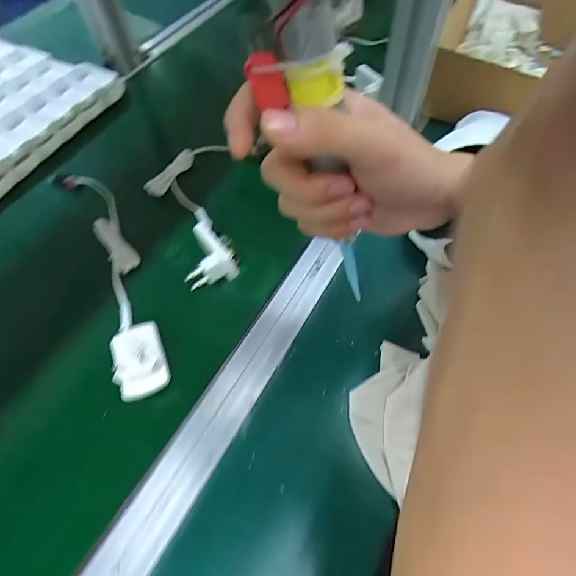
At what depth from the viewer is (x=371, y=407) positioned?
0.318 m

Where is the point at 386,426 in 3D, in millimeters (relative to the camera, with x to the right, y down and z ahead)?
(78, 109, 306)

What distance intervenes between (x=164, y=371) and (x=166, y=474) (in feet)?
0.270

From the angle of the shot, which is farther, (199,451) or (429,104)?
(429,104)

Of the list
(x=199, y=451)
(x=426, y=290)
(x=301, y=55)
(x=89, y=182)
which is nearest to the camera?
(x=301, y=55)

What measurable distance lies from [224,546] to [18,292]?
375 millimetres

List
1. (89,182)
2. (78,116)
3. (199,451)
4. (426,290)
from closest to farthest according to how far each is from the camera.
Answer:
(199,451) < (426,290) < (89,182) < (78,116)

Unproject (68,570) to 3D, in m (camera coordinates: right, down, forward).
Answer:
(-0.222, 0.286, 0.393)

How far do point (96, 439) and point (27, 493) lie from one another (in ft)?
0.264

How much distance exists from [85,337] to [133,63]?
1.397ft

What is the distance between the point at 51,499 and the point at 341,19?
20.42 inches

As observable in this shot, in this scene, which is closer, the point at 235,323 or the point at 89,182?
the point at 235,323

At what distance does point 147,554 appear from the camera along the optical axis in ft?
0.909

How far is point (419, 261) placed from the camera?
41.2cm

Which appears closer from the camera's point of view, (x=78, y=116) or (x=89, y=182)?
(x=89, y=182)

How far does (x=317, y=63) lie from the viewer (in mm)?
170

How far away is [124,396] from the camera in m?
0.322

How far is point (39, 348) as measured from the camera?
47.9 centimetres

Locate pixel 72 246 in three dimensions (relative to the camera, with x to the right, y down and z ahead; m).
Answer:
(-0.263, -0.051, 0.476)

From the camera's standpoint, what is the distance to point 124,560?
0.277 metres

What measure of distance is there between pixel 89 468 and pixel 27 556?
91 millimetres

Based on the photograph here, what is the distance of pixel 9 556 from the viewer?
1.263ft

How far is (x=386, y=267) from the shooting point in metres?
0.422
